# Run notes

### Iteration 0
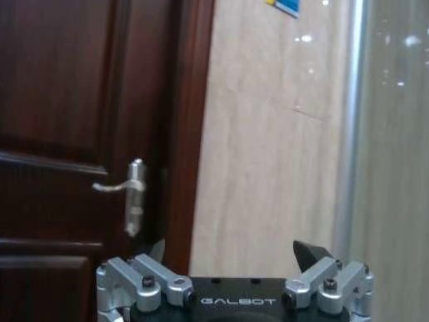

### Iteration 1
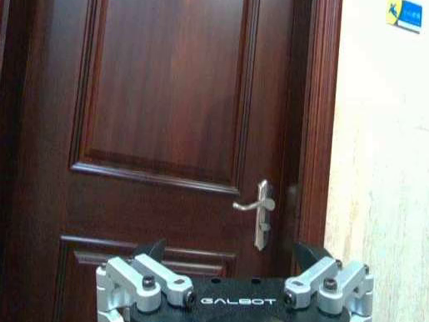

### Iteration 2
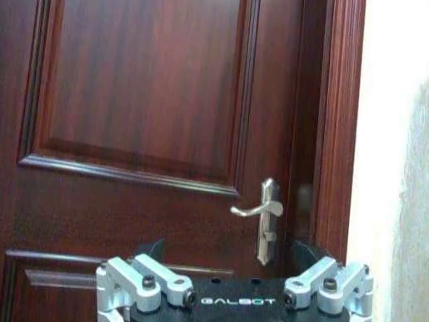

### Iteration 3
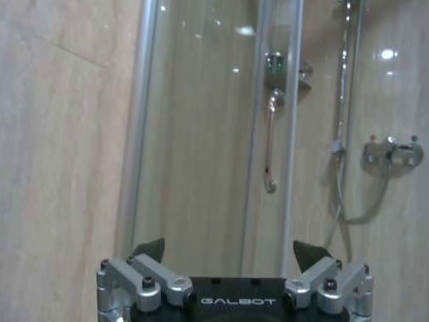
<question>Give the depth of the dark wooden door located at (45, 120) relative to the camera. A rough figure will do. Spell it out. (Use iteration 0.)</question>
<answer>Fifty-nine centimetres</answer>
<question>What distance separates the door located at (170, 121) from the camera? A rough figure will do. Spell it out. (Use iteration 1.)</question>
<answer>Seventy centimetres</answer>
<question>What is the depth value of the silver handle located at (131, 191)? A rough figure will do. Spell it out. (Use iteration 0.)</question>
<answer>Sixty-six centimetres</answer>
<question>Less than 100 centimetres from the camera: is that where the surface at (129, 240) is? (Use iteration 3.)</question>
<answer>Yes</answer>
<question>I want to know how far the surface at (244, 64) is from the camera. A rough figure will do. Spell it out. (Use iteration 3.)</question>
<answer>Fifty-eight centimetres</answer>
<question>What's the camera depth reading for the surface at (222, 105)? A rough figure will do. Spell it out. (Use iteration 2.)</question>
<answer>Fifty-eight centimetres</answer>
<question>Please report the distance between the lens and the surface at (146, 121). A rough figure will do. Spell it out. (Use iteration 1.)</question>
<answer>Sixty-nine centimetres</answer>
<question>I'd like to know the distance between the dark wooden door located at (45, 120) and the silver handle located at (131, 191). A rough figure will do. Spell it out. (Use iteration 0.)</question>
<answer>Twenty-two centimetres</answer>
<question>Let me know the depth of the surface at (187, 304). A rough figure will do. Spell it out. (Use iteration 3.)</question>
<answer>Twelve centimetres</answer>
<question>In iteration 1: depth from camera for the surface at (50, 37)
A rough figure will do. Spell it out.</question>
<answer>Sixty-four centimetres</answer>
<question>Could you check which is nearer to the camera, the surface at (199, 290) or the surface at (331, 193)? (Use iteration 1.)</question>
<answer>The surface at (199, 290)</answer>
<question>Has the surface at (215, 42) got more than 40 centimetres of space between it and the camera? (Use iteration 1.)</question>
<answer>Yes</answer>
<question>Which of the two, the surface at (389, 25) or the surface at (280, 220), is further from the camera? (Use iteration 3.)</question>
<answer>The surface at (389, 25)</answer>
